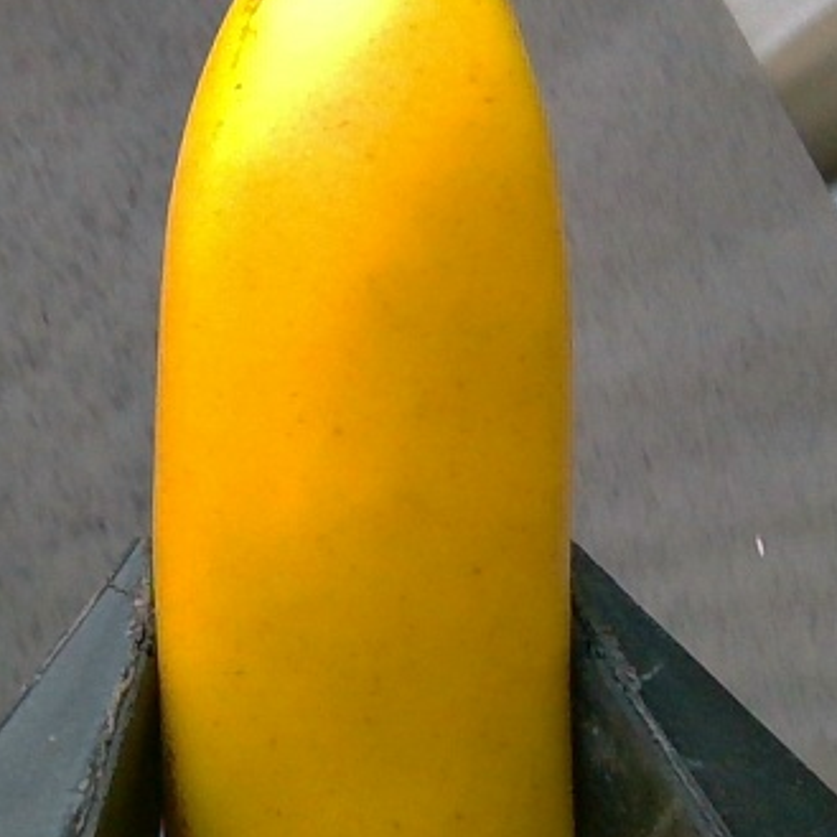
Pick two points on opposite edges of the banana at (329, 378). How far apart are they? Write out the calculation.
Physical size ≈ 3.3 cm
Edges: (157, 383), (572, 371)
Size in pixels = √((572 - 157)² + (383 - 371)²) = 415 px
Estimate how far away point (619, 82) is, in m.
0.430
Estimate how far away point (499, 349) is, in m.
0.075
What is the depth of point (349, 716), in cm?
7.4
